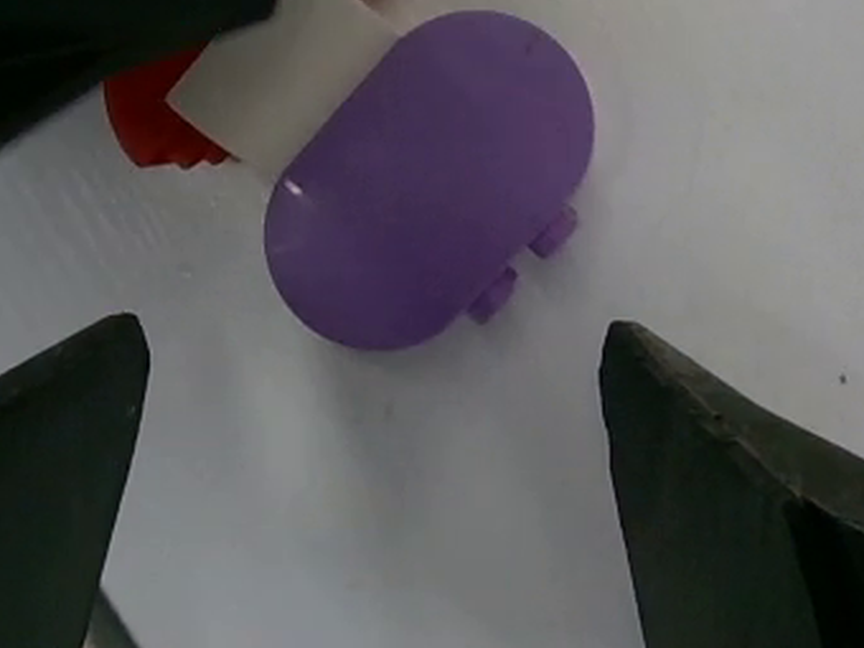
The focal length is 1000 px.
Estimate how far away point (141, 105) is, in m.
0.170
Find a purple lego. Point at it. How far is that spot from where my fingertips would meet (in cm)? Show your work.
Where the fingertips would meet: at (368, 342), depth: about 14.9 cm
Purple lego: at (448, 166), depth: about 16.5 cm
Ahead = object depth - fingertip depth = 16.5 - 14.9 = 1.6 cm
Right of the fingertips: about 1.3 cm
Down from the fingertips: about -2.7 cm
Total distance = sqrt(ahead^2 + right^2 + down^2) = sqrt(1.6^2 + 1.3^2 + (-2.7)^2) = 3.4 cm
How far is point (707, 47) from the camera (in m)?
0.187
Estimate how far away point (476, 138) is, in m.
0.164
